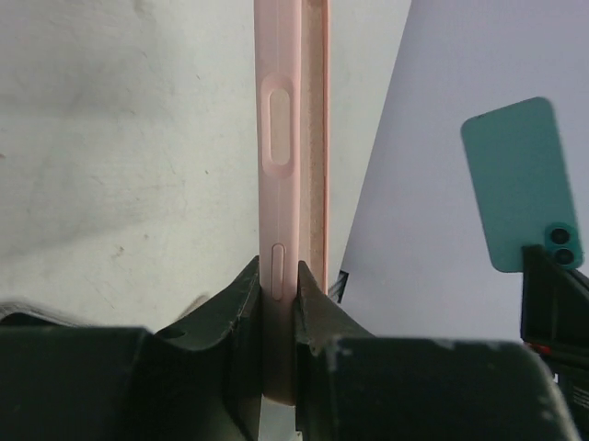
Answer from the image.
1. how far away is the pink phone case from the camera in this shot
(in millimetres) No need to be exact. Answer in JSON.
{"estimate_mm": 97}
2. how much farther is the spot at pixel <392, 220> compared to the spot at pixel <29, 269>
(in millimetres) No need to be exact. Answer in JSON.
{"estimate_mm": 637}
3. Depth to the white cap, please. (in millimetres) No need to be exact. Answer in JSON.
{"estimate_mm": null}
